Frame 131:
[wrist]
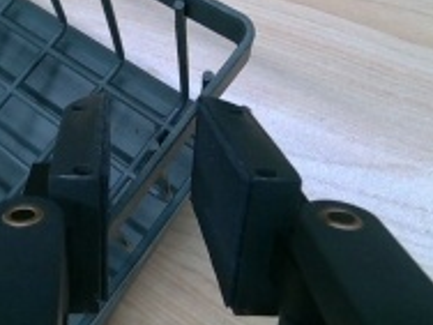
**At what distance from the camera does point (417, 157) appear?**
Point (417, 157) appears at a camera distance of 0.22 m.

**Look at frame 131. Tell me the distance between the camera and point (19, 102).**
Looking through the camera, point (19, 102) is about 0.20 m away.

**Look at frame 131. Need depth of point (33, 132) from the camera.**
Looking through the camera, point (33, 132) is about 0.20 m away.

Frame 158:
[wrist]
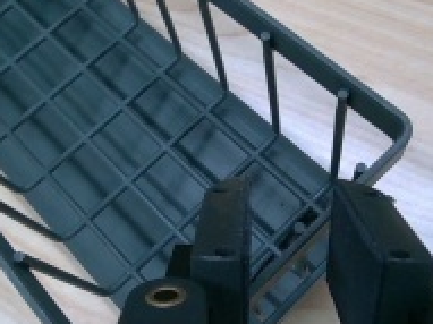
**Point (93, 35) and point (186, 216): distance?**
Between point (93, 35) and point (186, 216), the distance is 0.12 m.

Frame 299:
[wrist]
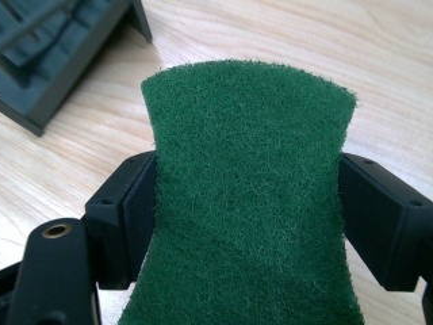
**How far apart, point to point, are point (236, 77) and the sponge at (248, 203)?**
In the real scene, point (236, 77) and the sponge at (248, 203) are separated by 0.04 m, point to point.

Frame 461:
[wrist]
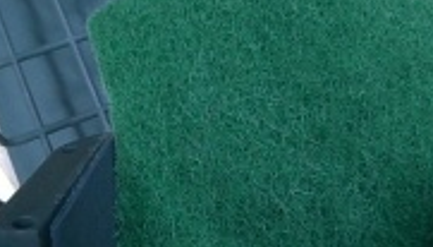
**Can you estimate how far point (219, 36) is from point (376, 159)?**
The estimated distance from point (219, 36) to point (376, 159) is 0.03 m.

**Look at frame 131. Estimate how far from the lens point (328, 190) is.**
Point (328, 190) is at a depth of 0.21 m.

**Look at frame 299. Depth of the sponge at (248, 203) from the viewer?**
The scene depth at the sponge at (248, 203) is 0.08 m.

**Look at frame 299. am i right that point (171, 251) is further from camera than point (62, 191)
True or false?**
false

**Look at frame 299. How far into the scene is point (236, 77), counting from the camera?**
The camera's distance to point (236, 77) comes out to 0.09 m.

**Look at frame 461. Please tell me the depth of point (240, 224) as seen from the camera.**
Measured from the camera, point (240, 224) is 0.08 m away.

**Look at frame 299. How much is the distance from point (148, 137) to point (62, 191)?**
The actual distance between point (148, 137) and point (62, 191) is close to 0.06 m.

